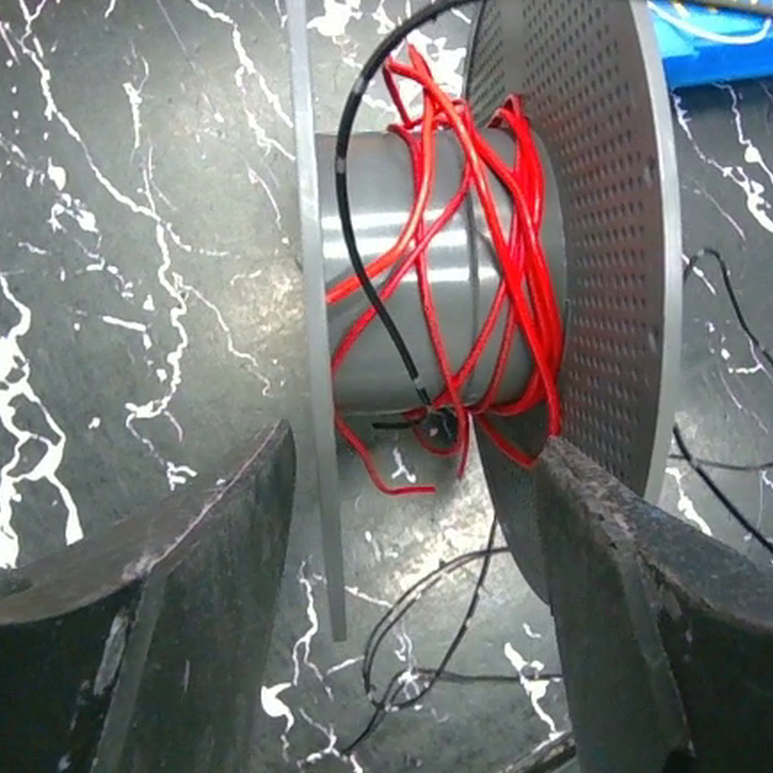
- fingertip plane to the dark grey spool near (580, 224): 5 cm
- left or right the dark grey spool near (580, 224): Right
